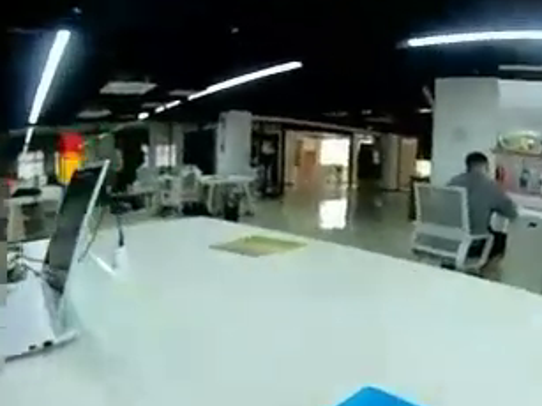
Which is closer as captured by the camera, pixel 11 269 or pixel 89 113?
pixel 11 269

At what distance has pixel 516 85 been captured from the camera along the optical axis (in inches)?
122.82

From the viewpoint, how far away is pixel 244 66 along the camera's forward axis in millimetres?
4634

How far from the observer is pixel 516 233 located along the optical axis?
7.674 ft

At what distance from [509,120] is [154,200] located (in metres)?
4.412

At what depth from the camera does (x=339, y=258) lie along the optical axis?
3.080 ft

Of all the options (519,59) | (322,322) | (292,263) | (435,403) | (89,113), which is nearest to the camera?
(435,403)

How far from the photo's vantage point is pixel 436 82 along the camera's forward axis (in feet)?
14.050

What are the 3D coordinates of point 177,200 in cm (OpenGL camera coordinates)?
(-126.7, 6.3, -498.4)

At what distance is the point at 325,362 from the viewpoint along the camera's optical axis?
0.420 metres

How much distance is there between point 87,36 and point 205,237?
3575 mm

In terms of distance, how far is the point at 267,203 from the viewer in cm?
472.9

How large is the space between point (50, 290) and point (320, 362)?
1.505 feet

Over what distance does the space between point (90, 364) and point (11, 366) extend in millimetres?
124

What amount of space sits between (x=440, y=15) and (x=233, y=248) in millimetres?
3027

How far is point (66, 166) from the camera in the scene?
3.444 feet

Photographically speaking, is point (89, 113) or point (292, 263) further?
point (89, 113)

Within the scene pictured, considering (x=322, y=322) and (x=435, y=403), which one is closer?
(x=435, y=403)

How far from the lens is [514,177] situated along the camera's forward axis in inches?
119.42

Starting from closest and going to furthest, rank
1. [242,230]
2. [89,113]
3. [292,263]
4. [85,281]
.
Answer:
[85,281], [292,263], [242,230], [89,113]

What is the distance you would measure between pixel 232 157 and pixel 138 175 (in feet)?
4.500

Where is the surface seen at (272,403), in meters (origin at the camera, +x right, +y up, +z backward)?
(-0.002, -0.201, -0.339)

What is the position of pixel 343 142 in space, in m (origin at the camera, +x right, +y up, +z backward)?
(0.849, 0.747, -4.408)
